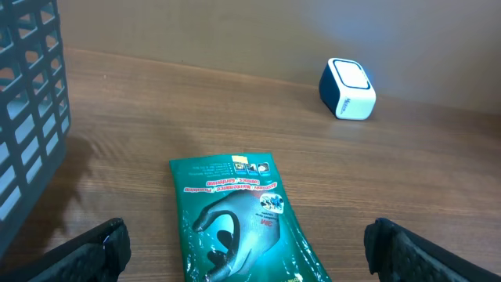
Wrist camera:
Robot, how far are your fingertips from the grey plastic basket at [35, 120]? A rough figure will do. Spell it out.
twenty-four centimetres

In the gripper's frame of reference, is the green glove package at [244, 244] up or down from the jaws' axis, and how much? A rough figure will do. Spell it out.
down: twelve centimetres

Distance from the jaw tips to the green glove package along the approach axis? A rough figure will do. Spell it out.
eleven centimetres

